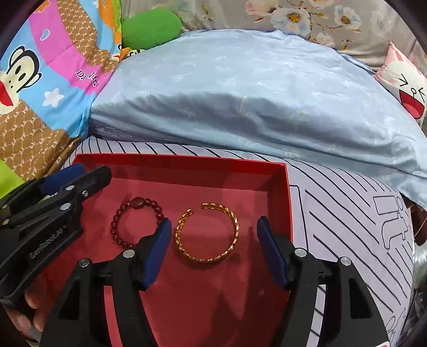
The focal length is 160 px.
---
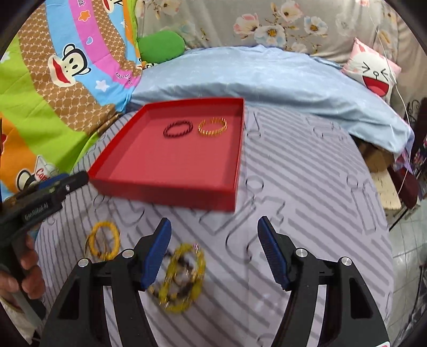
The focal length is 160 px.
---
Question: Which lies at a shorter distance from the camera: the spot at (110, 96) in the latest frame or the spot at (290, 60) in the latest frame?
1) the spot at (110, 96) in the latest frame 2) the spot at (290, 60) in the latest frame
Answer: 1

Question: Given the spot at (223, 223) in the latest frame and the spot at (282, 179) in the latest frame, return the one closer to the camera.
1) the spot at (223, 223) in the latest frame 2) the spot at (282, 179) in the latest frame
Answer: 1

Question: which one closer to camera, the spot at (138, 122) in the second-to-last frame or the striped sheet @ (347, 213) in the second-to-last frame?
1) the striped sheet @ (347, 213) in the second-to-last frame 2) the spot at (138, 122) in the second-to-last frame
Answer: 1

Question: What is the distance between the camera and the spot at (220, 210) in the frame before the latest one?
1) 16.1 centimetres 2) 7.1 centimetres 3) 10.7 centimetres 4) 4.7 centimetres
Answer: 1

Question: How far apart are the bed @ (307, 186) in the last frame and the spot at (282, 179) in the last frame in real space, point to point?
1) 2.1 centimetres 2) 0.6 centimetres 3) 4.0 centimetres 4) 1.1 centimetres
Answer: 3

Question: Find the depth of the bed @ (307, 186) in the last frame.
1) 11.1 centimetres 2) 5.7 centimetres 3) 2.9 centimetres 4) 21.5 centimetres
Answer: 4

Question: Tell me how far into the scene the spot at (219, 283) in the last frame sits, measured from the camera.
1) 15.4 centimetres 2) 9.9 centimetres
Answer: 1

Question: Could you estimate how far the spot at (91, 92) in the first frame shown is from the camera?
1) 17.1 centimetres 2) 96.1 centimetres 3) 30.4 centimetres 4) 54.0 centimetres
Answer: 3

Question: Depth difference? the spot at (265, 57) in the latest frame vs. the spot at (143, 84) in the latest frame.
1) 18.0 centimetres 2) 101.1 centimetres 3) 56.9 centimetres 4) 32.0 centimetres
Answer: 1

